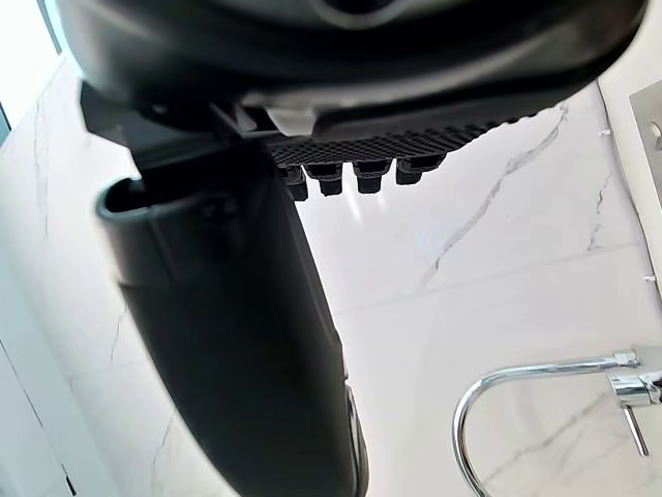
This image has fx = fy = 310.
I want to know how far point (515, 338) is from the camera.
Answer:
53 cm.
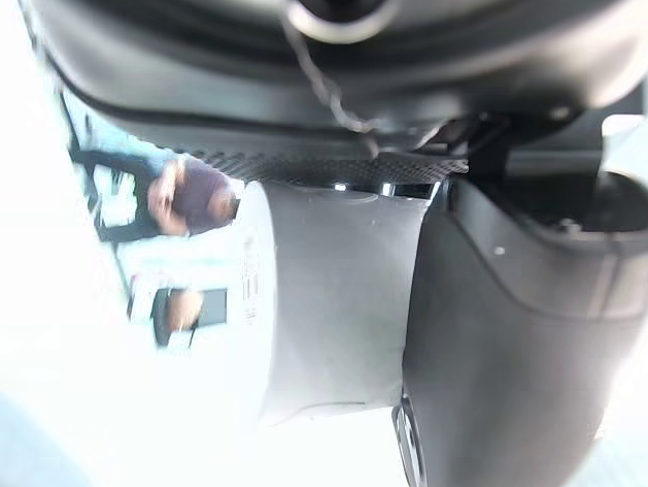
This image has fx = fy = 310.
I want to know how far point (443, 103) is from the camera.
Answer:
5 cm.
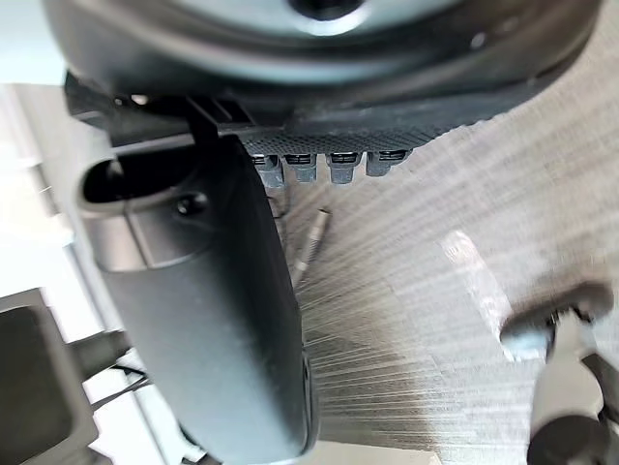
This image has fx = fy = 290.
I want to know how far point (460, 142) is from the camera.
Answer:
59 cm.
